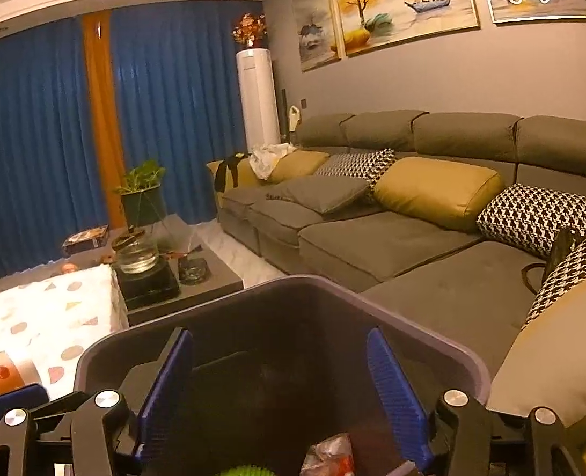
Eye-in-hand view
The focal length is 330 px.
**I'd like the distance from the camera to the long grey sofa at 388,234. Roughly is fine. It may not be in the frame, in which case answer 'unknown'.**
131 cm

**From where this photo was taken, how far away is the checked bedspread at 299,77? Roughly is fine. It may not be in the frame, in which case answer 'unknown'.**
unknown

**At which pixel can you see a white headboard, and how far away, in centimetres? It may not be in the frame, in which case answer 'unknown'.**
unknown

